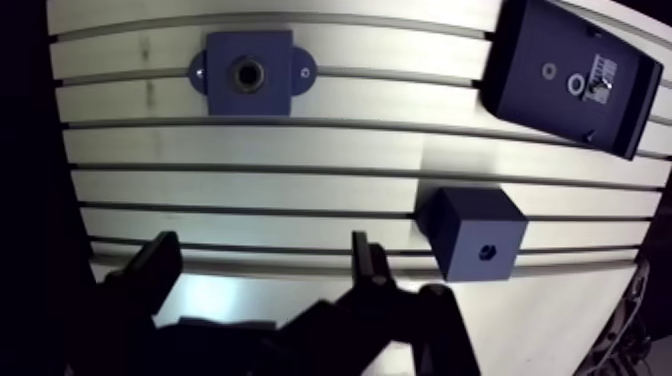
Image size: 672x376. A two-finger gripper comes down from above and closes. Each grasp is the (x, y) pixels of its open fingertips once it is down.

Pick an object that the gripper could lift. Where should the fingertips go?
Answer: [[258, 118], [264, 23]]

